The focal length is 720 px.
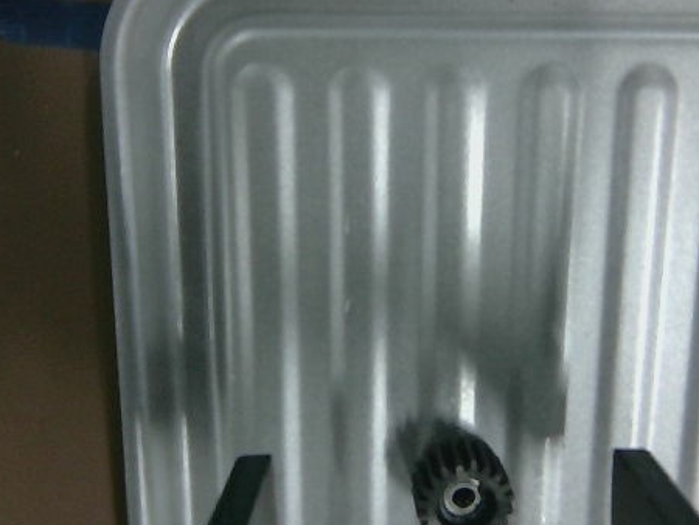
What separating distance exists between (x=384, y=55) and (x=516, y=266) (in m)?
0.054

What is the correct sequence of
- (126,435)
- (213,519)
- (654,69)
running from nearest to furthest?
(213,519) → (654,69) → (126,435)

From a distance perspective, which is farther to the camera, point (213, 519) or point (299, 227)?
point (299, 227)

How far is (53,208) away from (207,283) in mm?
37

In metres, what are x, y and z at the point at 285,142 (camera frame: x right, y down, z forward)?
(-0.014, -0.026, 0.154)

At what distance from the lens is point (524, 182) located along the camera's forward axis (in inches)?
6.02

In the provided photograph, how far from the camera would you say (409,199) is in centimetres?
15.5

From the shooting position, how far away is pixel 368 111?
15.1 centimetres

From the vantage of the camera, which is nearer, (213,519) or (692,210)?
(213,519)

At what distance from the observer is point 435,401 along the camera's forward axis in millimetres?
167

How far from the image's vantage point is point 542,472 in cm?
16.9

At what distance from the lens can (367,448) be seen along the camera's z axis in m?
0.170

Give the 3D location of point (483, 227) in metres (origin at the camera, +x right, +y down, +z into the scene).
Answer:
(0.029, -0.008, 0.156)

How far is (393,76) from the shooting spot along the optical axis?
14.9 centimetres

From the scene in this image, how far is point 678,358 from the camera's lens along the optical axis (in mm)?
160

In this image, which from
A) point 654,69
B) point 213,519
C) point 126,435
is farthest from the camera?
point 126,435

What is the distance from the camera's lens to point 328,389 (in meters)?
0.167

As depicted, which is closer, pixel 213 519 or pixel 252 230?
pixel 213 519

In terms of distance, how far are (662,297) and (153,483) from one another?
12.3 cm

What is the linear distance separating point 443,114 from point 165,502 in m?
0.109

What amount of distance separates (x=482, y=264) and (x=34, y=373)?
0.105m

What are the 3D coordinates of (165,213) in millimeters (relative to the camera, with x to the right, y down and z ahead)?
(-39, -11, 157)
